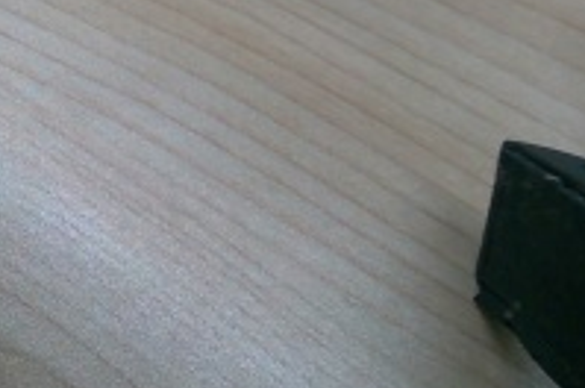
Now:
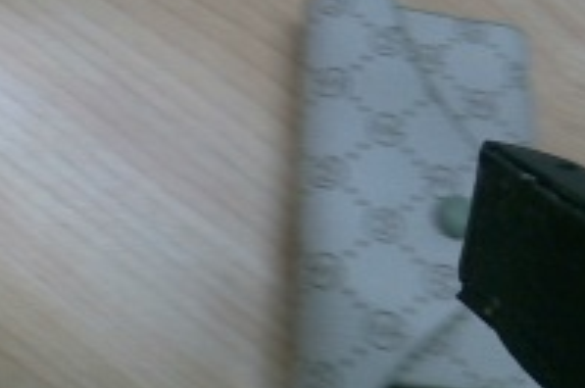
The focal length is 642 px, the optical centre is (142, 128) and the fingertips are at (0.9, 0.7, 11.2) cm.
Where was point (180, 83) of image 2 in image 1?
[494, 68]
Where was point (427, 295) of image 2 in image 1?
out of view
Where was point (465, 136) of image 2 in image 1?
out of view
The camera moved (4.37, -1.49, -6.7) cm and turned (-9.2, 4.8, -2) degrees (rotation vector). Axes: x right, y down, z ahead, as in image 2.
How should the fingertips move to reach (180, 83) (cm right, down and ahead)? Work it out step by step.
Match in image 1: (494, 68)
Lens distortion: small
With the camera's turn undone = (494, 68) rotated by (9.2, -4.8, 2) degrees = (439, -22)
Shift in x = 439 − 180 = 259 px
Pixels from centre = 439 − 142 = 297 px
Depth = (focal length × move right − pixels from centre × move ahead) / shift = (642 × 4.37 − 297 × (-6.7)) / 259 = (2805.54 − (-1989.9)) / 259 = 4795.44 / 259 = 18.5 cm
Right of the camera = (x − centre x) × depth / focal length = (180 − 142) × 18.5 / 642 = 1.1 cm
Down from the camera = (y − centre y) × depth / focal length = (83 − 128) × 18.5 / 642 = -1.3 cm
Offset = (right, down, depth) − fingertips = (1.1, -1.3, 18.5) − (0.9, 0.7, 11.2) = (0.2, -2.0, 7.3) cm
Would closing now pinch that exact spot? no
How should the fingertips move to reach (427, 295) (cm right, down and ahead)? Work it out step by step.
Match in image 1: out of view, so can't triangulate
Estimated depth ≈ 14.5 cm
Right of the camera = (x − centre x) × depth / focal length = (427 − 142) × 14.5 / 642 = 6.4 cm
Down from the camera = (y − centre y) × depth / focal length = (295 − 128) × 14.5 / 642 = 3.8 cm
Offset = (right, down, depth) − fingertips = (6.4, 3.8, 14.5) − (0.9, 0.7, 11.2) = (5.5, 3.1, 3.3) cm
Would closing now pinch that exact spot? no
